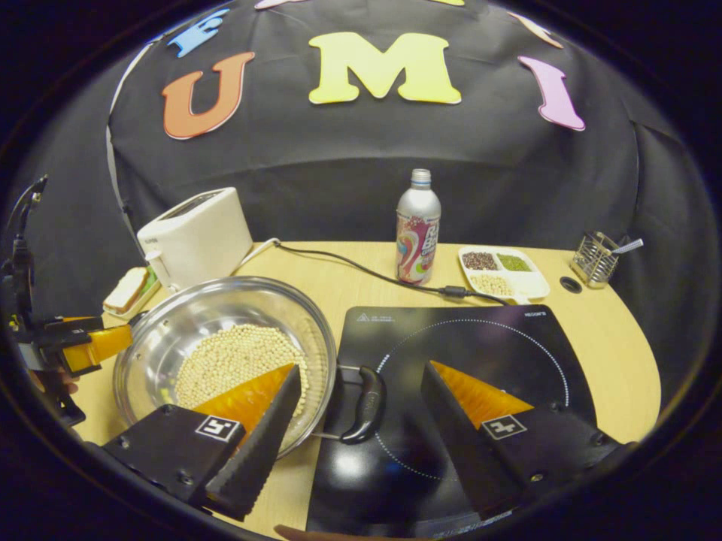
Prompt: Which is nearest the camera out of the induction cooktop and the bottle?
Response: The induction cooktop is closest.

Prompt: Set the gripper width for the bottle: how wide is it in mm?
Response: roughly 64 millimetres

